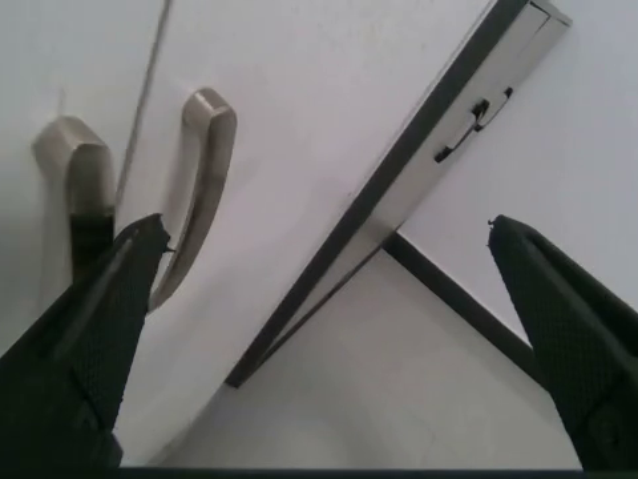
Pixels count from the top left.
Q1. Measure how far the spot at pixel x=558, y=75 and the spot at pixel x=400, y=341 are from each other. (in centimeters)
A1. 69.3 centimeters

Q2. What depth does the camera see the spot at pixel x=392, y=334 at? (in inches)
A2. 44.0 inches

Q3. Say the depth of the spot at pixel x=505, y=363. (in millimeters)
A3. 1260 millimeters

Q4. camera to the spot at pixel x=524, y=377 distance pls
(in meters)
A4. 1.262 meters

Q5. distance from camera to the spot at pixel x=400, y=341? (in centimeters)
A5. 111.3 centimeters

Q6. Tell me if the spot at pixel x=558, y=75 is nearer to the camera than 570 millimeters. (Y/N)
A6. N

